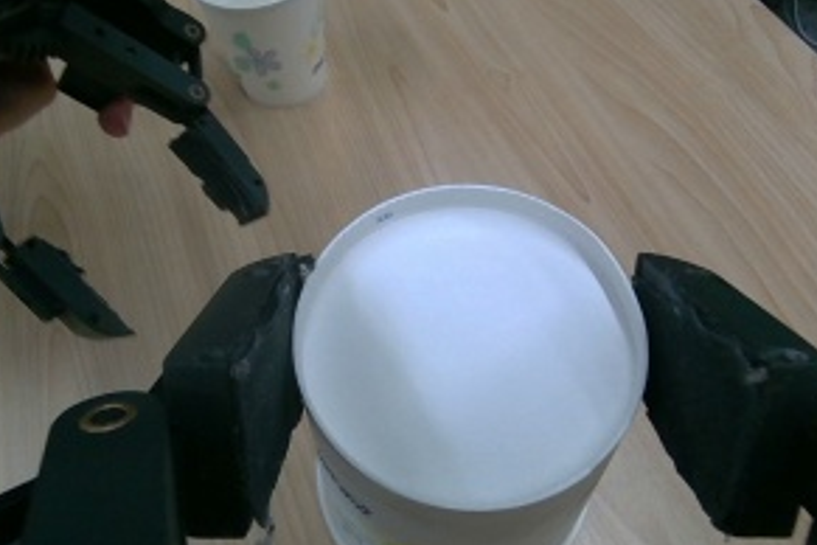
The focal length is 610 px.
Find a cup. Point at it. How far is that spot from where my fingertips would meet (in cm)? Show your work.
Where the fingertips would meet: at (465, 302), depth ~ 11.2 cm
Cup: at (470, 327), depth ~ 9.0 cm
Ahead = object depth - fingertip depth = 9.0 - 11.2 = -2.2 cm
Right of the fingertips ~ -0.1 cm
Down from the fingertips ~ 0.2 cm
Distance = sqrt(ahead**2 + right**2 + down**2) = sqrt((-2.2)**2 + (-0.1)**2 + 0.2**2) = 2.2 cm
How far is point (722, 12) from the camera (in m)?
0.40
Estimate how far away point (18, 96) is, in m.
0.20
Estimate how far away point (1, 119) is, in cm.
20.0
